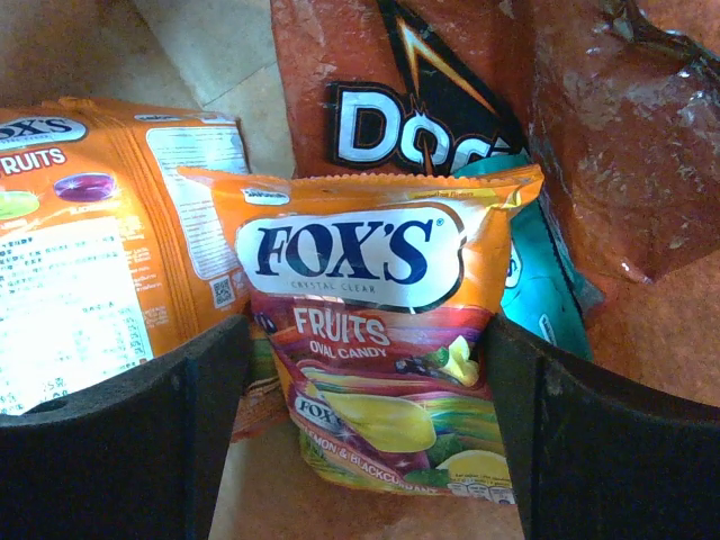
A pointer held at the teal pack at pixel (533, 280) should indicate the red-yellow pack at pixel (374, 415). Which way in the image does it aim horizontally, left or right?
1. left
2. right
-> 1
Turn this photo 90° to the right: does the red-yellow pack at pixel (374, 415) end up below or above the teal pack at pixel (533, 280)?
1. above
2. below
-> 1
If the photo were rotated 90 degrees clockwise, which would be further right: the red-yellow pack at pixel (374, 415) or the teal pack at pixel (533, 280)?
1. the red-yellow pack
2. the teal pack
-> 2
